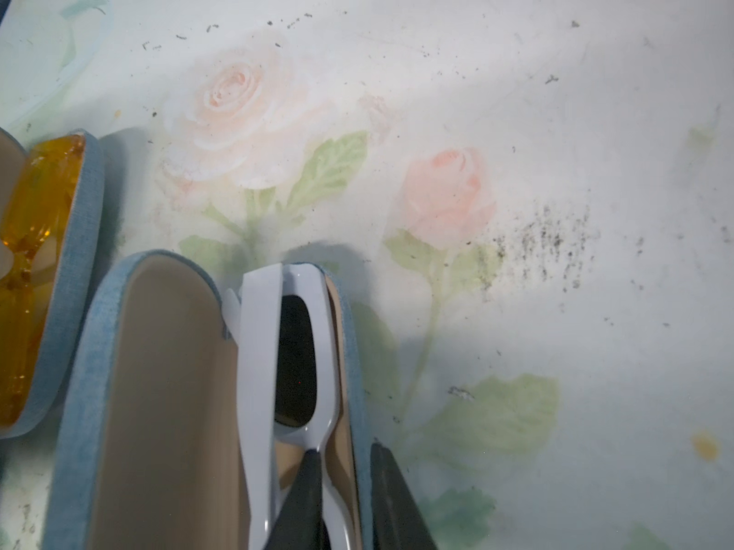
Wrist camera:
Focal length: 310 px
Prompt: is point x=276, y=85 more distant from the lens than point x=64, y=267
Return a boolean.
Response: True

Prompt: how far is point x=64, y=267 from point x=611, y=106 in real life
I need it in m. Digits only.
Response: 0.274

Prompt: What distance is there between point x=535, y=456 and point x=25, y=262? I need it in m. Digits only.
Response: 0.253

